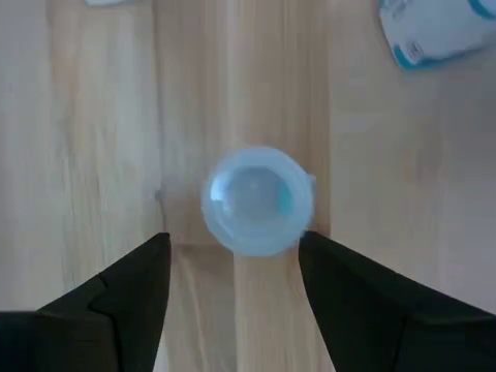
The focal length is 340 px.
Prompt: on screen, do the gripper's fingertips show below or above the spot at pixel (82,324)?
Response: Above.

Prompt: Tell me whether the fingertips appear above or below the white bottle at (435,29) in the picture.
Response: Below.

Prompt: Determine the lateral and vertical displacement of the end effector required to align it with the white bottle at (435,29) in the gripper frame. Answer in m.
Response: Right by 0.066 m; up by 0.068 m.

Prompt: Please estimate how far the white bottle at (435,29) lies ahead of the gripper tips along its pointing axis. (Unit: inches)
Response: 1.0 in.

